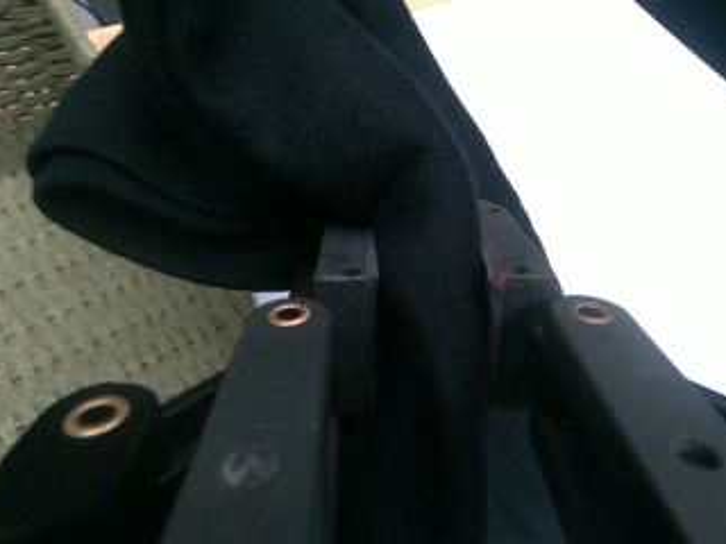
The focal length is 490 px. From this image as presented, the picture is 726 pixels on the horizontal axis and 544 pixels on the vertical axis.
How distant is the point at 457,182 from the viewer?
97mm

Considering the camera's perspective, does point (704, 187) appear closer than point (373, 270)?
No

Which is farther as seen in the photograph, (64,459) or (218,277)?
(218,277)

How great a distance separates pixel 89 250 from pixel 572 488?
0.964ft

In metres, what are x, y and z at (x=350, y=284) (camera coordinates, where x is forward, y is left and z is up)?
(0.085, 0.002, -0.002)

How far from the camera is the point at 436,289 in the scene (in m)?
0.091

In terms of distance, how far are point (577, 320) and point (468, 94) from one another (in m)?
0.371

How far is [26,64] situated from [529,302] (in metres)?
0.331

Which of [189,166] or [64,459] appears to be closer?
[64,459]

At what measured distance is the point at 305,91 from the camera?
0.316ft

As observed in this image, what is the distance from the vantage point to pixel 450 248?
0.094 m

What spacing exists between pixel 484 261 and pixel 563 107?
383 millimetres

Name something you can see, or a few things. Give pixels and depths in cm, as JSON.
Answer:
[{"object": "black cloth", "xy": [282, 137], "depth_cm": 9.7}]

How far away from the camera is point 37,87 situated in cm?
30.7

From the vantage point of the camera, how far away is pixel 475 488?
8.8cm

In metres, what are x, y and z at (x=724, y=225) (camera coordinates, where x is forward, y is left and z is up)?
(0.381, -0.293, 0.038)

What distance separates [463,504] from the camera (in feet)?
0.287

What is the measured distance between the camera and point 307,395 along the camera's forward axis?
0.201ft
